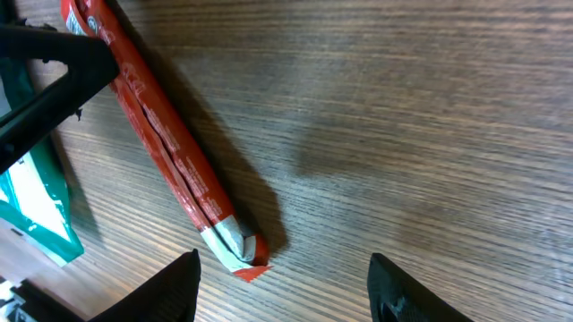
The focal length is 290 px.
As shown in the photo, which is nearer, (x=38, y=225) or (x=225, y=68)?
(x=225, y=68)

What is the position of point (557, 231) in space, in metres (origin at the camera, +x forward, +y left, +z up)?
(0.077, -0.073, -0.019)

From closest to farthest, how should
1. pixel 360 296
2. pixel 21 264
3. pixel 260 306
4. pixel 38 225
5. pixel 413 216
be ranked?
pixel 413 216, pixel 360 296, pixel 260 306, pixel 38 225, pixel 21 264

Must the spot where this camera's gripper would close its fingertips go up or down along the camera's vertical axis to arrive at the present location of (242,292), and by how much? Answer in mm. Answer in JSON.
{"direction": "down", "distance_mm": 39}

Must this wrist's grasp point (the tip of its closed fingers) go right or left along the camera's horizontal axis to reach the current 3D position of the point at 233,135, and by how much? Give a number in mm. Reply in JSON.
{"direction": "left", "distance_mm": 20}

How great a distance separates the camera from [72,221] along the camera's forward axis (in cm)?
23.7

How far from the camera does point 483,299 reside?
0.311ft

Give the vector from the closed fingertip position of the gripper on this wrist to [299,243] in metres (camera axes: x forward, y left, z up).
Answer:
(0.029, -0.007, -0.001)

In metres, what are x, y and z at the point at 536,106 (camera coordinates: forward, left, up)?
(0.068, -0.060, 0.013)

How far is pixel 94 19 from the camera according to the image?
117mm

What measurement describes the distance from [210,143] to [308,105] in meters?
0.049

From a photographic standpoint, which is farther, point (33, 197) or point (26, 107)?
point (33, 197)

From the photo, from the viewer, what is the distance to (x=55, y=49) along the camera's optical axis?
101mm

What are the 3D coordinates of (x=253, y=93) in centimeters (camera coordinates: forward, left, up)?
(10.4, 1.1, 2.4)

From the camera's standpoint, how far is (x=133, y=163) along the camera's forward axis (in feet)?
0.520

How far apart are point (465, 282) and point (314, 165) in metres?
0.063

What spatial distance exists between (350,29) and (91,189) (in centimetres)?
19.8

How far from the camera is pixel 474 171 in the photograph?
0.081m

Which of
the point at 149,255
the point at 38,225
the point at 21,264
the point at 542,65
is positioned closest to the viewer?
the point at 542,65

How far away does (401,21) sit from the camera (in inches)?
2.92

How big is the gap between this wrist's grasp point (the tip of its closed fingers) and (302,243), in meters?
0.030

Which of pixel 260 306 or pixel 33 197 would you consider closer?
pixel 260 306

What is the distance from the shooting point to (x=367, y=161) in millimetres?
94

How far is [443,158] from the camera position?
0.272 feet

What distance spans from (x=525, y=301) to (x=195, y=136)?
131mm

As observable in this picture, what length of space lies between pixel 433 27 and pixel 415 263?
3.00 inches

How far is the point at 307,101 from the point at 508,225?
0.228ft
